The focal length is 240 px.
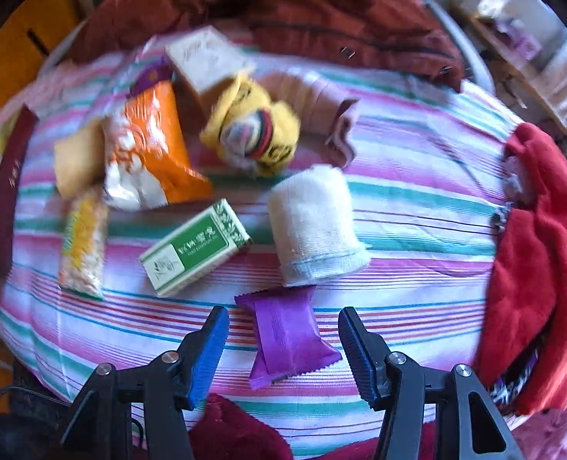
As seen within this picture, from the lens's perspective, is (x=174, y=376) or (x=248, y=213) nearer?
(x=174, y=376)

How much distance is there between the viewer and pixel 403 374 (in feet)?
0.195

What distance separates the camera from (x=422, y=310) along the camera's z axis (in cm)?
15.4

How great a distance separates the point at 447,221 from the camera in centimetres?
17.2

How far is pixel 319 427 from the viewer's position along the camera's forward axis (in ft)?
0.438

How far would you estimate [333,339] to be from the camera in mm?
150

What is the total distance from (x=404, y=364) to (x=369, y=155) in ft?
0.536

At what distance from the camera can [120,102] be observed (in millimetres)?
196

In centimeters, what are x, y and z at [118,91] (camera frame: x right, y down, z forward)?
(-19.8, -17.5, 20.1)

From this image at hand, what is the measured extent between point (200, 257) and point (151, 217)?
6.6 cm

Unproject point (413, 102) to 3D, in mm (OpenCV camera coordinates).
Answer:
(139, -140, 201)

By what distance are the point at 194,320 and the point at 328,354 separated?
0.312 ft

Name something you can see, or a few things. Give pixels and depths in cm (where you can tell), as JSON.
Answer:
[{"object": "green box", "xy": [194, 248], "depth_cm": 14.5}, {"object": "bed", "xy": [419, 194], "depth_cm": 17.6}, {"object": "purple packet", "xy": [287, 336]}, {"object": "red garment", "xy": [542, 255]}, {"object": "orange bag", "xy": [152, 144], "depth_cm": 14.6}, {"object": "white cloth roll", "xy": [315, 225], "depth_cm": 13.5}]

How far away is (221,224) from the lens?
149mm

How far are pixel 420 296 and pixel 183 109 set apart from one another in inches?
10.44

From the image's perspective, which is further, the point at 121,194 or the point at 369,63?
the point at 369,63

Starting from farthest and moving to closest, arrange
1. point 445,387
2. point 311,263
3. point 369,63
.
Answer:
point 369,63 > point 311,263 > point 445,387

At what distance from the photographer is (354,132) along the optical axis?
0.189 metres
